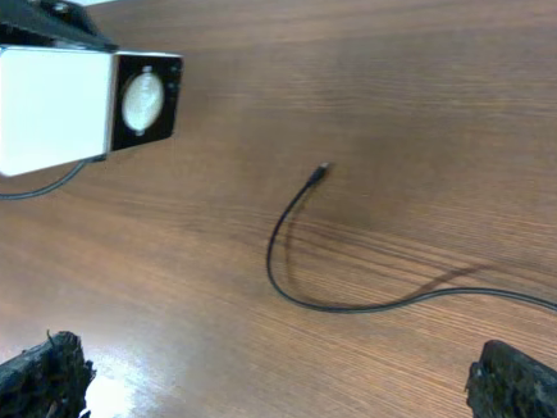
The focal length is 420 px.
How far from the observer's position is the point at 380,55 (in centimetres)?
46.6

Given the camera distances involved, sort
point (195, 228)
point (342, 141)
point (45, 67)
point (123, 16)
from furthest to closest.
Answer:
point (123, 16) > point (195, 228) > point (342, 141) > point (45, 67)

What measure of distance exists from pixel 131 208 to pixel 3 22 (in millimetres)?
312

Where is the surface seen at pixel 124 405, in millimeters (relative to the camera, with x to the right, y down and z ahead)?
(-160, 205, 436)

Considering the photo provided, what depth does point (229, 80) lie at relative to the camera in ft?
1.88

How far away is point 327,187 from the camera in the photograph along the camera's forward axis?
42.8cm

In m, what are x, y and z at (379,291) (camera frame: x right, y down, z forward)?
(0.088, 0.072, 0.360)

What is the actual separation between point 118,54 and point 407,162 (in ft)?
0.88

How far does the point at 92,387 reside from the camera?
465mm

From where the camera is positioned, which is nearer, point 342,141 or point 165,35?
point 342,141

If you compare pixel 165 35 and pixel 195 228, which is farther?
pixel 165 35

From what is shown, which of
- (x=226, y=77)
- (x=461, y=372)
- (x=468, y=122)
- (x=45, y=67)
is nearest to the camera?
(x=45, y=67)

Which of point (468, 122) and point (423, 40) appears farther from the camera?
point (423, 40)

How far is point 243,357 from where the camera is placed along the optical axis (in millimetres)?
394

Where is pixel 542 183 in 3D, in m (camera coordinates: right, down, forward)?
(0.215, -0.020, 0.333)

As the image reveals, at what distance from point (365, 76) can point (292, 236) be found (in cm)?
20.0

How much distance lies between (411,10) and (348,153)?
0.19 metres

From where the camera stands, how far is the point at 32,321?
0.56 m

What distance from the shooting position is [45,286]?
57.7 centimetres

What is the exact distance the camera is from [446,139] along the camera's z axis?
15.28 inches

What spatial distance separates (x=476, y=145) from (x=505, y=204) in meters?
0.06

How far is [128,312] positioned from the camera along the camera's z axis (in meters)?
0.49

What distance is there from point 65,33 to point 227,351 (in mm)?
300
